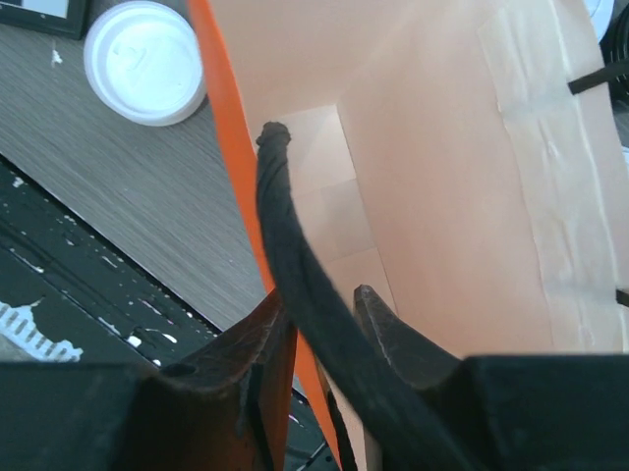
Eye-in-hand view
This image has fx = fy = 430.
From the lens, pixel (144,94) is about 35.7 centimetres away.
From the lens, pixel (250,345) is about 8.8 centimetres away.
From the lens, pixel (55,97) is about 39.0 centimetres away.
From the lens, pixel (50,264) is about 40.2 centimetres away.
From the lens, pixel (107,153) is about 39.4 centimetres away.
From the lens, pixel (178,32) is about 35.0 centimetres away.
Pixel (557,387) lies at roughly 3.2 centimetres from the camera.
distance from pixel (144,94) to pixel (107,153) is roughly 7.4 centimetres
